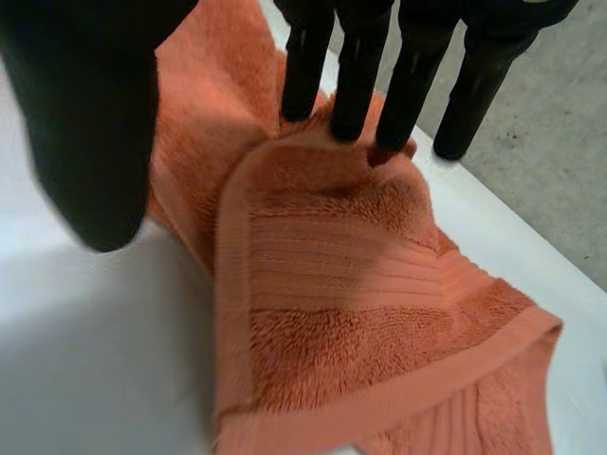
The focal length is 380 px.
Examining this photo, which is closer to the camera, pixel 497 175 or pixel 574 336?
pixel 574 336

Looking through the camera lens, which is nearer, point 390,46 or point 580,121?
point 580,121

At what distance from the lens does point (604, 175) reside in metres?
0.491

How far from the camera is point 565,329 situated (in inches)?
12.45

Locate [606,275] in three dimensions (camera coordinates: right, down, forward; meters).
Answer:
(0.424, 0.071, 0.512)

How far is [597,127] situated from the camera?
1.592 ft

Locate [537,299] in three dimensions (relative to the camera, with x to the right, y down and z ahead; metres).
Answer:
(0.212, 0.067, 0.331)

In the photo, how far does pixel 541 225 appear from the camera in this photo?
1.784ft

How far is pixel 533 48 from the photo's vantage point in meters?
0.507

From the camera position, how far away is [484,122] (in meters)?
0.559

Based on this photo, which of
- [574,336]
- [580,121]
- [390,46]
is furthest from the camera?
[390,46]

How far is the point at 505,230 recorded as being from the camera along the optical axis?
0.448 meters

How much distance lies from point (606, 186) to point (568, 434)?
1.387ft

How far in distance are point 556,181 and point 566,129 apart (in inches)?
2.82

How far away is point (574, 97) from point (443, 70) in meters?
0.179

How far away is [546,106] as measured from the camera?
0.512 metres

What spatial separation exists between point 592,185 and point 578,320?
247mm
